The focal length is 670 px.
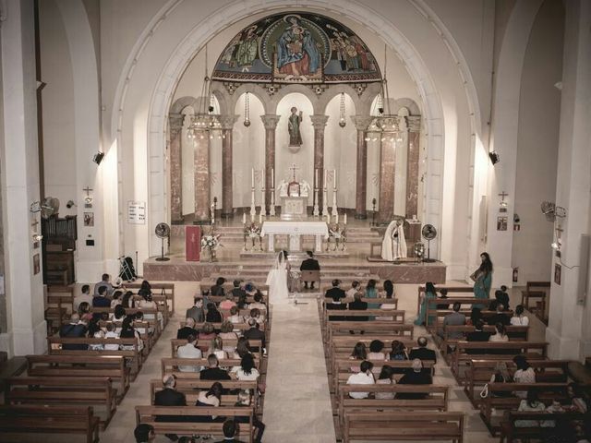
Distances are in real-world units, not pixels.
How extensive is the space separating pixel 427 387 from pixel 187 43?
13322 millimetres

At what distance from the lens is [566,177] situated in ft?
42.0

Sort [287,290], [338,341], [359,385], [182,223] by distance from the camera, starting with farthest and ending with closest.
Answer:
[182,223] → [287,290] → [338,341] → [359,385]

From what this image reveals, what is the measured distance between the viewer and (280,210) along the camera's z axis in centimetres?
2742

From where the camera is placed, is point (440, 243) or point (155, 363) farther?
point (440, 243)

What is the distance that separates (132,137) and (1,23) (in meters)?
7.44

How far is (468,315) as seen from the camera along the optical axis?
14547 mm

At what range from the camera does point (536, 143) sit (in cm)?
1895

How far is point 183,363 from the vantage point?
36.0 ft

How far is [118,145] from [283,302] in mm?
6865

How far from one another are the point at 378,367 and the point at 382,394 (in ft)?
3.07

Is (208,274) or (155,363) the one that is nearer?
(155,363)

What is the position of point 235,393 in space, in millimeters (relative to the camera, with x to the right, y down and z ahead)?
(-937, 2710, 10570)

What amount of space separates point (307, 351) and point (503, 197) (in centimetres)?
816

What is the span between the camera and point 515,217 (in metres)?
19.1

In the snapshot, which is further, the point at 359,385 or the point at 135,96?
the point at 135,96

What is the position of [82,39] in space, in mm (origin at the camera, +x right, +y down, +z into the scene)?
(-5876, -5035, 18547)

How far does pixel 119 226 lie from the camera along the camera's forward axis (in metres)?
19.7

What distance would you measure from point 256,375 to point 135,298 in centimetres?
533

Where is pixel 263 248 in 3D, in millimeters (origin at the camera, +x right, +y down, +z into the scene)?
(-992, 848, 20922)

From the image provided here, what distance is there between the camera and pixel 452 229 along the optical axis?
781 inches

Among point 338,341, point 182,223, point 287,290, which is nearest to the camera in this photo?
point 338,341

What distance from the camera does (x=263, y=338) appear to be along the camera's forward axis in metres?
12.8
